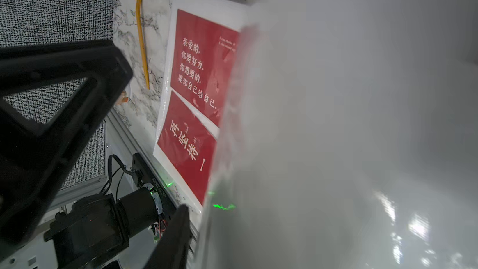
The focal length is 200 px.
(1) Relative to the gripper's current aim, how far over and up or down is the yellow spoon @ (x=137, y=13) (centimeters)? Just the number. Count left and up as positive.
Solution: [12.7, 7.2]
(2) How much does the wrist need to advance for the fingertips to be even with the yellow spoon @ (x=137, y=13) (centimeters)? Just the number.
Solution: 27.8
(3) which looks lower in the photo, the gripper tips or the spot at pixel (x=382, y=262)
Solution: the spot at pixel (x=382, y=262)
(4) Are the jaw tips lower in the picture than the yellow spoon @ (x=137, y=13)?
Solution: yes
